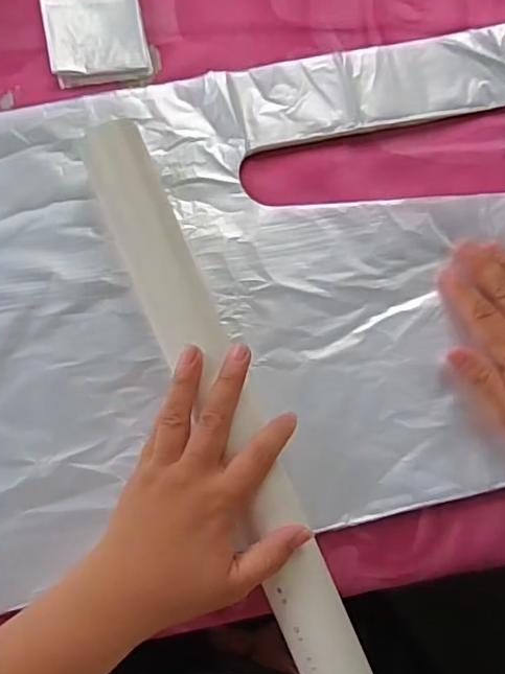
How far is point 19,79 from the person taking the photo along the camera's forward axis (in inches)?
16.27

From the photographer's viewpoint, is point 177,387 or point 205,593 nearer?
point 205,593

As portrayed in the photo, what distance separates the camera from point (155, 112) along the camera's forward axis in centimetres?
40.9

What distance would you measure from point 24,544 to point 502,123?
16.62 inches

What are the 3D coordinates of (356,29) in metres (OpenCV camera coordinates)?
(0.071, -0.209, 0.447)

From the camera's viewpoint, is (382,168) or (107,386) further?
(382,168)

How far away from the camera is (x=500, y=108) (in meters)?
0.444

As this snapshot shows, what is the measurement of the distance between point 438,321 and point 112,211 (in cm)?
22.0

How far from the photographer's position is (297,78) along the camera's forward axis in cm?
42.5

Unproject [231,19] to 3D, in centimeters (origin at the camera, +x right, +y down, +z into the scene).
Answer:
(-1.5, -21.4, 44.0)

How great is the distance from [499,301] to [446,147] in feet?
0.382

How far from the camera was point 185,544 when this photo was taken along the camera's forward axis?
299mm

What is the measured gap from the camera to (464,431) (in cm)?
38.6

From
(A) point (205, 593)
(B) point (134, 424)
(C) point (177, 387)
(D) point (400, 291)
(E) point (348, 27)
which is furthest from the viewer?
(E) point (348, 27)

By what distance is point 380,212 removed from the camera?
40.9cm

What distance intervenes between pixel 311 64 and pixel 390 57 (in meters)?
0.055

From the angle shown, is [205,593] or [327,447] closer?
[205,593]

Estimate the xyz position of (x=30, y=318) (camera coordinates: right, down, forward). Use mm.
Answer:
(-137, -11, 367)

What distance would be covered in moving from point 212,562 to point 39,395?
0.150 metres

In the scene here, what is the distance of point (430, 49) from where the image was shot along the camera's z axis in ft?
1.437

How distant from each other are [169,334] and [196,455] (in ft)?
0.258

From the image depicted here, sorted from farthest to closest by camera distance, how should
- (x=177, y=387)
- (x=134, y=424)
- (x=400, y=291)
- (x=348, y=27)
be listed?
(x=348, y=27) → (x=400, y=291) → (x=134, y=424) → (x=177, y=387)

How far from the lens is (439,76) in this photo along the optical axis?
43.4 centimetres
